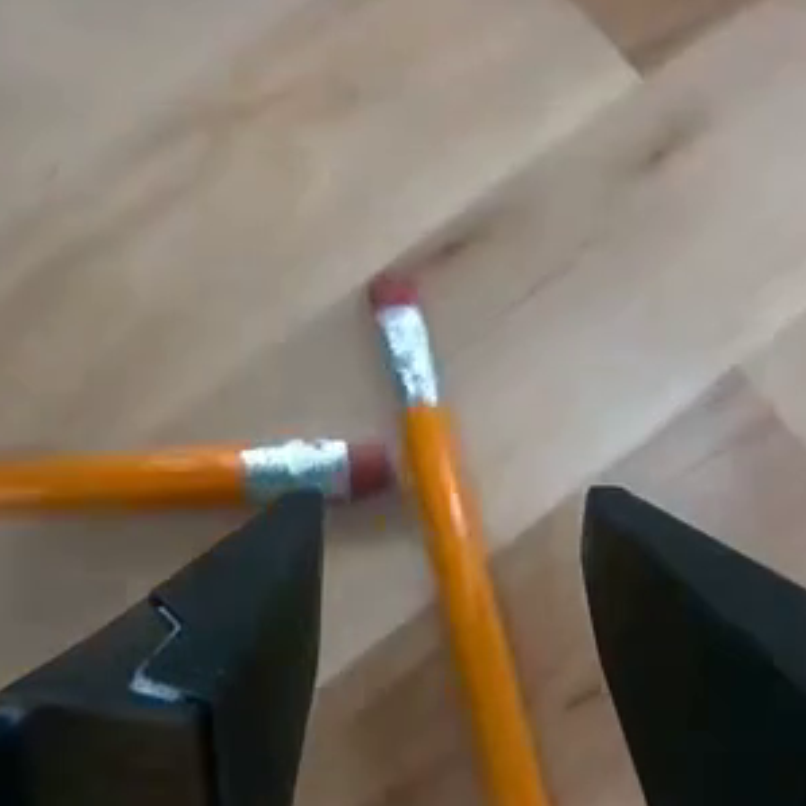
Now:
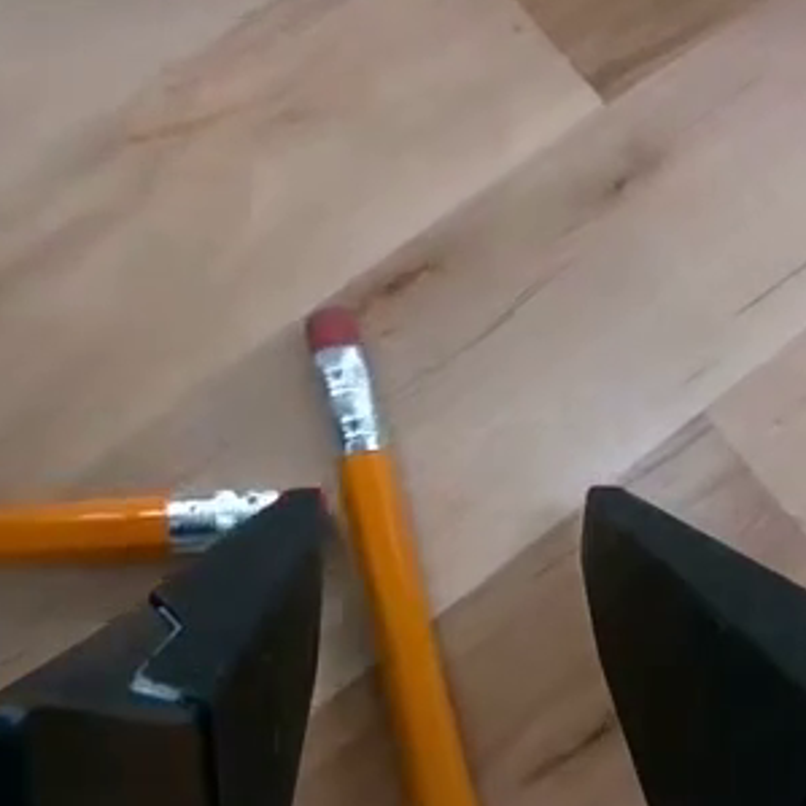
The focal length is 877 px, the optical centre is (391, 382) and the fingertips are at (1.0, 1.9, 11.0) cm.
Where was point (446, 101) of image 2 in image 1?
[491, 79]
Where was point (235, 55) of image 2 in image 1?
[291, 42]
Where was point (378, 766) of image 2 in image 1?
[438, 692]
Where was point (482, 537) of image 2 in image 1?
[532, 480]
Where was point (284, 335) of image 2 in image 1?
[348, 296]
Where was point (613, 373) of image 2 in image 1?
[653, 329]
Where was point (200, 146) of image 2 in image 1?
[260, 126]
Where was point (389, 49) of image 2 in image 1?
[436, 32]
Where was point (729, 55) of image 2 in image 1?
[759, 32]
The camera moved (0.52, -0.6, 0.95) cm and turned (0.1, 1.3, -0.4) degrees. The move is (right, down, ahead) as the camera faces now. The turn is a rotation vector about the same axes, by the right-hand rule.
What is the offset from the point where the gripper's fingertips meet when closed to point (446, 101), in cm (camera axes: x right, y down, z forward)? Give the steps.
Same point in image 1: (491, 79)
Lens distortion: small
Without the rotation = (491, 79) rotated by (-0.1, -1.3, 0.4) degrees = (473, 82)
Disparity in x = 473 - 446 = 27 px
Pixels from centre = 473 - 391 = 82 px
Depth = (focal length * move right - pixels from centre * move ahead) / disparity = (877 * 0.52 - 82 * 0.95) / 27 = (456.04 - 77.9) / 27 = 378.14 / 27 = 14.0 cm
Right of the camera = (x - centre x) * depth / focal length = (446 - 391) * 14.0 / 877 = 0.9 cm
Down from the camera = (y - centre y) * depth / focal length = (101 - 382) * 14.0 / 877 = -4.5 cm
Offset = (right, down, depth) - fingertips = (0.9, -4.5, 14.0) - (1.0, 1.9, 11.0) = (-0.1, -6.4, 3.0) cm
Between the fingers? no
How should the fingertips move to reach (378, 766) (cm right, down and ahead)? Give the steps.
Same point in image 1: (438, 692)
Lens distortion: small
Without the rotation = (438, 692) rotated by (-0.1, -1.3, 0.4) degrees = (416, 694)
Disparity in y = 694 - 766 = -72 px
Pixels from centre = 694 - 382 = 312 px
Depth = (focal length * move down - pixels from centre * move ahead) / disparity = (877 * (-0.6) - 312 * 0.95) / (-72) = (-526.2 - 296.4) / (-72) = -822.6 / (-72) = 11.4 cm
Right of the camera = (x - centre x) * depth / focal length = (378 - 391) * 11.4 / 877 = -0.2 cm
Down from the camera = (y - centre y) * depth / focal length = (766 - 382) * 11.4 / 877 = 5.0 cm
Offset = (right, down, depth) - fingertips = (-0.2, 5.0, 11.4) - (1.0, 1.9, 11.0) = (-1.2, 3.1, 0.4) cm
Between the fingers? no
